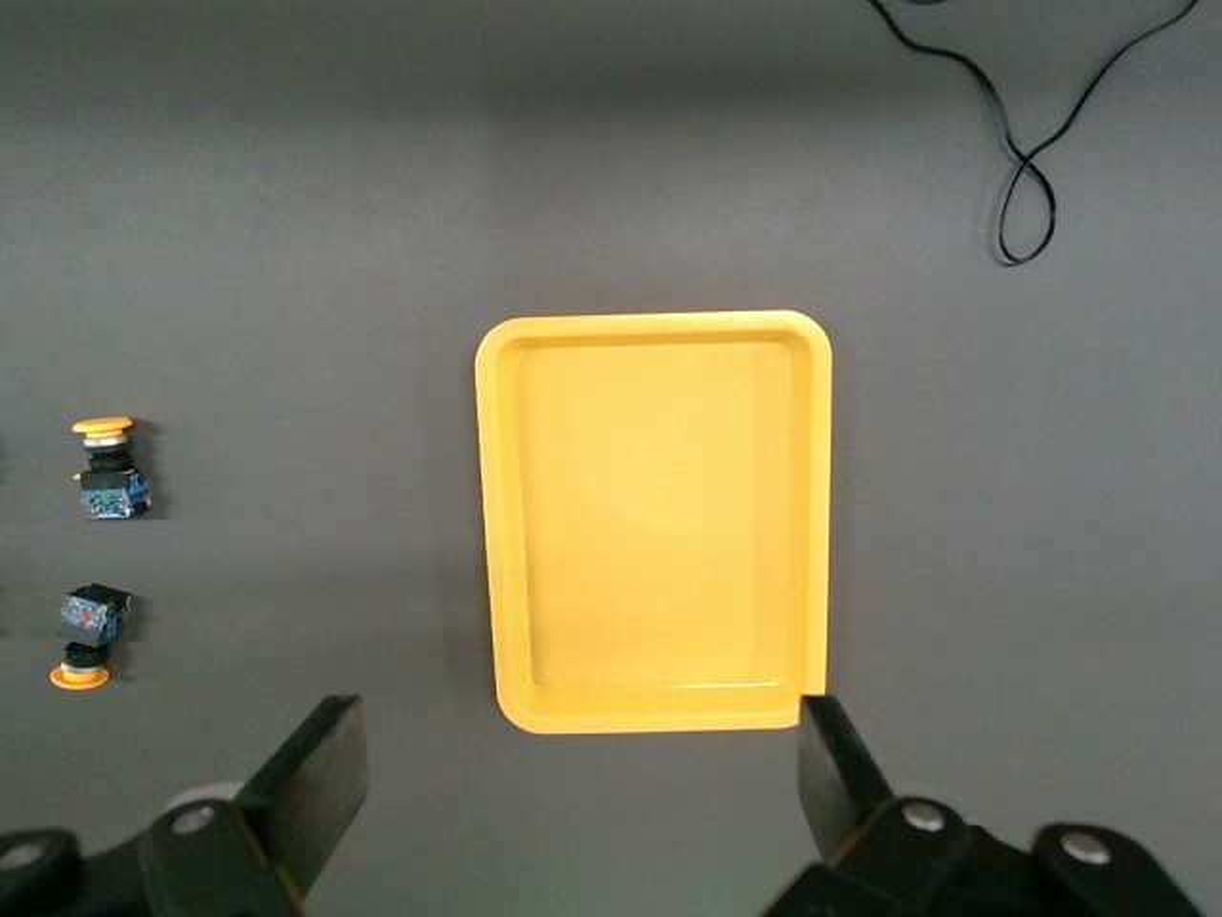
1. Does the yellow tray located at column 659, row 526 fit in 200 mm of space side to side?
no
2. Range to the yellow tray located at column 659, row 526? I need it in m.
Its depth is about 0.597 m.
